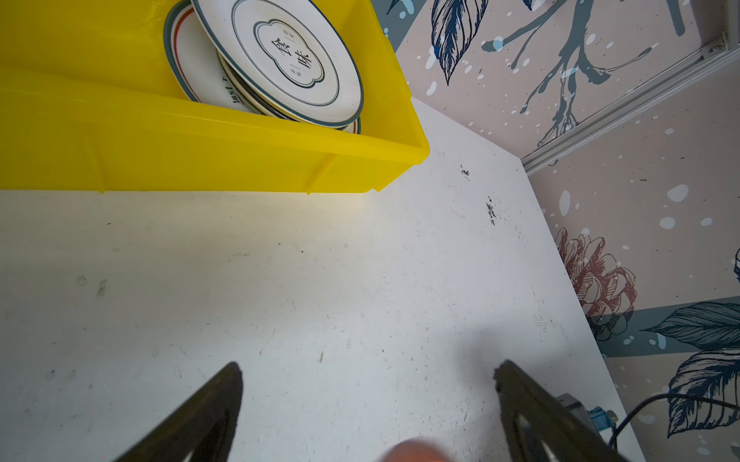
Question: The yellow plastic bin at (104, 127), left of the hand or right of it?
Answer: left

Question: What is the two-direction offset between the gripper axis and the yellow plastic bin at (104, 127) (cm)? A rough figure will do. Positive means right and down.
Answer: [-13, -7]

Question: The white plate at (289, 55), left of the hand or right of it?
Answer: left

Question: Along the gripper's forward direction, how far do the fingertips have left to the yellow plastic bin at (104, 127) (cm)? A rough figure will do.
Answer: 8

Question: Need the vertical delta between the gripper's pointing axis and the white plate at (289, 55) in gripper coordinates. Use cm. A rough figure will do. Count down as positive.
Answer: -11

